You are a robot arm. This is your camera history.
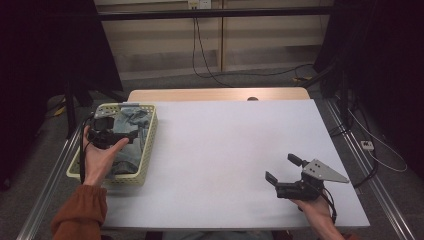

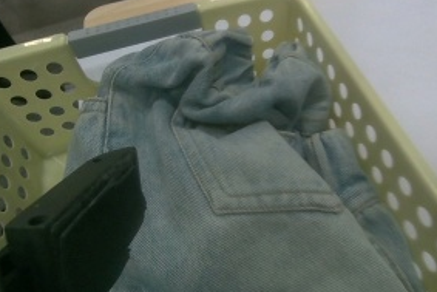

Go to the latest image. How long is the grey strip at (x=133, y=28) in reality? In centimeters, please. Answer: About 7.8 centimetres.
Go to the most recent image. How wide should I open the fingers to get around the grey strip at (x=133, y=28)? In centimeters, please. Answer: About 1.6 centimetres.
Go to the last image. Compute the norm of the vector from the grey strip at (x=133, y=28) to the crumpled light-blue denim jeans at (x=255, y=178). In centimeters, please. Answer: About 12.4 centimetres.
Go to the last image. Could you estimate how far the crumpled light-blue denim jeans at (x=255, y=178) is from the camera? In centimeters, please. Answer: About 14.5 centimetres.
